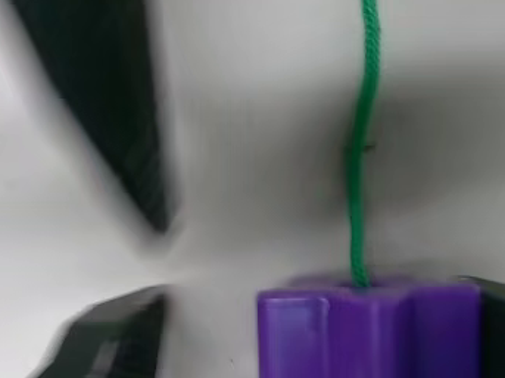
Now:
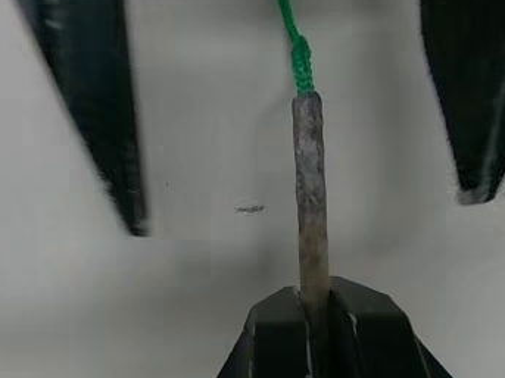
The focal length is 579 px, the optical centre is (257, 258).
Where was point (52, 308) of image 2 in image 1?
[131, 281]
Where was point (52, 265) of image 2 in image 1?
[126, 232]
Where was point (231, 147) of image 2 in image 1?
[330, 70]
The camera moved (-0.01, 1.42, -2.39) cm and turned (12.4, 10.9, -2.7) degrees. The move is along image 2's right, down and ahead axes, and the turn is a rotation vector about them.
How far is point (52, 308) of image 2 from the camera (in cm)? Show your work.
Same point in image 1: (131, 281)
Lens distortion: small
With the camera's turn undone = (131, 281) rotated by (-12.4, -10.9, 2.7) degrees = (-2, 406)
Disparity in y = 406 - 308 = 98 px
Pixels from centre = 406 - 258 = 148 px
Depth = (focal length * move down - pixels from centre * move ahead) / disparity = (579 * 1.42 - 148 * (-2.39)) / 98 = (822.18 - (-353.72)) / 98 = 1175.9 / 98 = 12.0 cm
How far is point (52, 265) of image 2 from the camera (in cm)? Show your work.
Same point in image 1: (126, 232)
Lens distortion: small
With the camera's turn undone = (126, 232) rotated by (-12.4, -10.9, 2.7) degrees = (-1, 352)
Disparity in y = 352 - 265 = 87 px
Pixels from centre = 352 - 258 = 94 px
Depth = (focal length * move down - pixels from centre * move ahead) / disparity = (579 * 1.42 - 94 * (-2.39)) / 87 = (822.18 - (-224.66)) / 87 = 1046.84 / 87 = 12.0 cm
